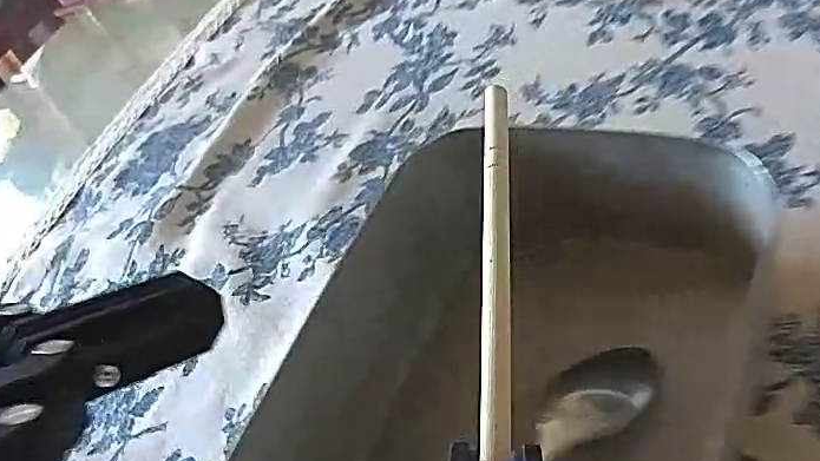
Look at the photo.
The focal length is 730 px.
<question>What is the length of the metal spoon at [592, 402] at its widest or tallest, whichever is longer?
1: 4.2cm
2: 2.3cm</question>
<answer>1</answer>
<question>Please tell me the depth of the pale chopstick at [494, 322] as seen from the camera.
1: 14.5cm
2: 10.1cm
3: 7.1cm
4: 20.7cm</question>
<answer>1</answer>
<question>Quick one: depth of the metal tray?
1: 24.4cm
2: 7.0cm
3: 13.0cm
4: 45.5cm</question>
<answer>1</answer>
